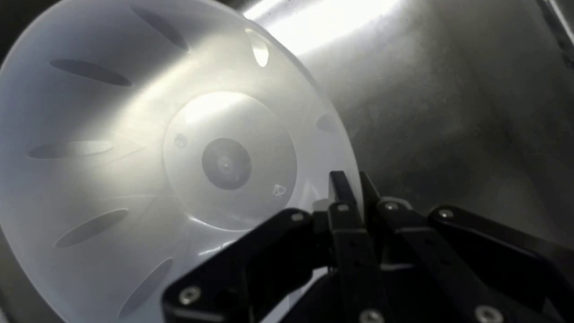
(1) Which of the two, the spot at (355, 218) or the spot at (132, 138), is further from the camera? Tell me briefly.
Solution: The spot at (132, 138) is deeper.
(2) quick q: the bowl at (134, 179) under 90 millimetres from the cam? Reply YES or NO.
Solution: NO
(3) Verify: the spot at (461, 45) has smaller depth from the camera than the spot at (385, 216). Reply YES or NO.
Solution: NO
(4) How far back from the lens is the spot at (548, 133)? Tell me briefly.
Solution: 194 millimetres, roughly.
(5) What distance separates the spot at (143, 141) from the camera? Tell me briefly.
Solution: Looks like 233 millimetres.
(6) distance the bowl at (134, 179) and the spot at (132, 138)
Tell me briefly.
Solution: Just about 29 millimetres.
(7) Report the depth value at the spot at (232, 212). Tell me briefly.
Solution: Maybe 238 millimetres.
